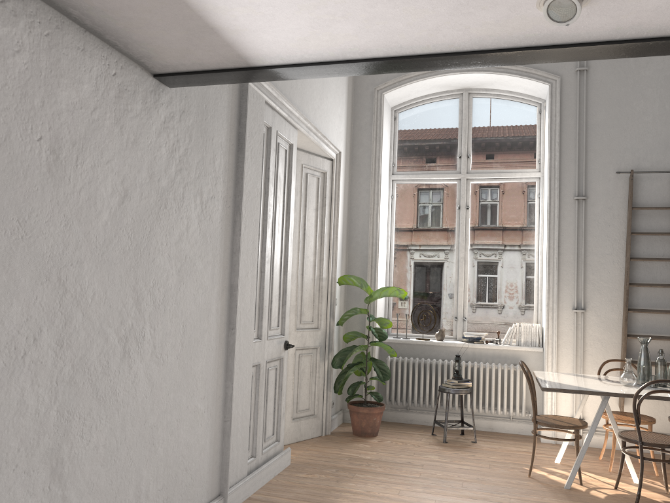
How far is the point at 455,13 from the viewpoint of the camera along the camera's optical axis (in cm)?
212

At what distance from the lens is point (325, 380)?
5.87m

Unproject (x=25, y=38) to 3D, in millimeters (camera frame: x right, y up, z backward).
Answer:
(-1114, 781, -2086)

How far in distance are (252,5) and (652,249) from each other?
5133mm

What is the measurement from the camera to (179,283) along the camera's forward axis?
3.14 m

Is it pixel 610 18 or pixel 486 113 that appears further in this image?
pixel 486 113

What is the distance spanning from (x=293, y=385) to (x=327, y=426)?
0.71 metres

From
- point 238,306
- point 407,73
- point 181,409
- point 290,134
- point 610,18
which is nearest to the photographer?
point 610,18

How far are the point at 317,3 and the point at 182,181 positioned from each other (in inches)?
55.0

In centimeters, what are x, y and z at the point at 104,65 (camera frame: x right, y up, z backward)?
(-100, 82, -250)

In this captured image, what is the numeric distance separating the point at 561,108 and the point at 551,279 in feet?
5.96

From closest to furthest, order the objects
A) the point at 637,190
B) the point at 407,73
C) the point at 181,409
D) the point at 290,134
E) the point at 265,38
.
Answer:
the point at 265,38
the point at 181,409
the point at 290,134
the point at 637,190
the point at 407,73

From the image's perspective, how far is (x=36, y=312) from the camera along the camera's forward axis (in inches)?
85.1

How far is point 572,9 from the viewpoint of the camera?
1.98m

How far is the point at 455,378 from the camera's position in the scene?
5995 mm

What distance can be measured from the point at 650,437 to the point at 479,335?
2274mm

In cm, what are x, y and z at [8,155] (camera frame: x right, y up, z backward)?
(-114, 35, -203)

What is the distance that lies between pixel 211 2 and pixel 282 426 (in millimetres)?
3519

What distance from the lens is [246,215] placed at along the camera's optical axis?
3953 millimetres

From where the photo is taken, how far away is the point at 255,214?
4099 millimetres

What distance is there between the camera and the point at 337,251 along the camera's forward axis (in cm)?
625

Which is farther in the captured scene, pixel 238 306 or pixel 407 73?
pixel 407 73

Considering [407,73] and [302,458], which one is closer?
[302,458]
